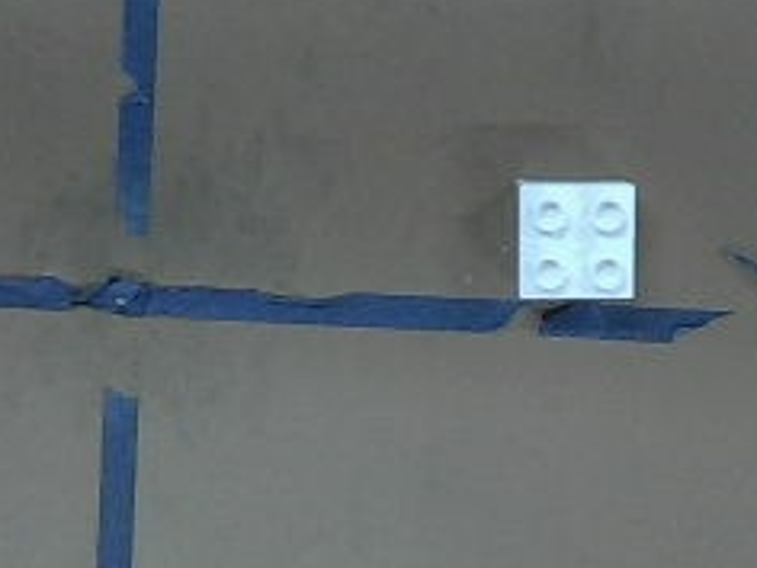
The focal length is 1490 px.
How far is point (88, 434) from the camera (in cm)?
43.2
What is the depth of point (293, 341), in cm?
43.0
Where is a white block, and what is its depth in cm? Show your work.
Pixel: (578, 226)
Edge pixels: (577, 184), (577, 300)
Apparent span = 300 - 184 = 116 px
Real span ≈ 3.2 cm
Distance = focal length · real span / apparent span = 1490 · 3.2 / 116 = 41.1 cm
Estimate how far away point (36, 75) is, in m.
0.422
